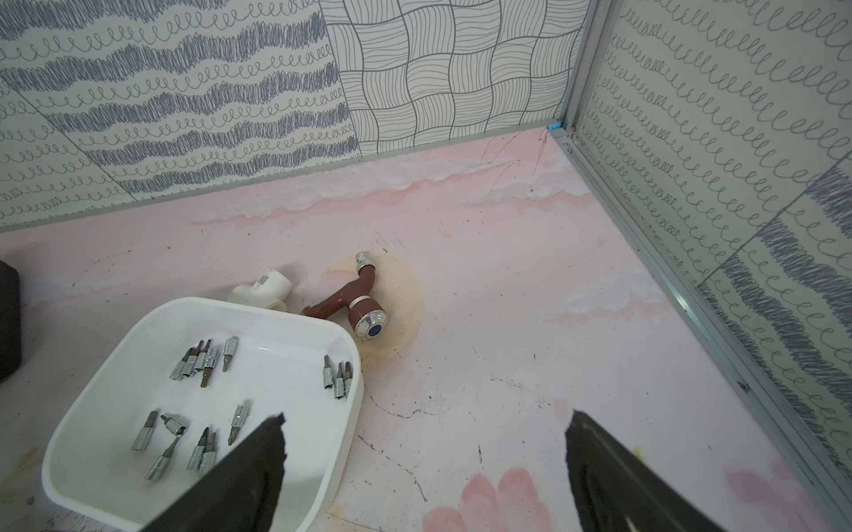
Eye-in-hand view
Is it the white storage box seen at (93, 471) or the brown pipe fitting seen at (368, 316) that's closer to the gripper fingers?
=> brown pipe fitting
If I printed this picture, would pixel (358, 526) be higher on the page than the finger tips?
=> no
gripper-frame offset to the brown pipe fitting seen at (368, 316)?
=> 5.9 cm to the left / 10.3 cm down / 19.3 cm forward
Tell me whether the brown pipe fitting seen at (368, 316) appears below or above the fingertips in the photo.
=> above
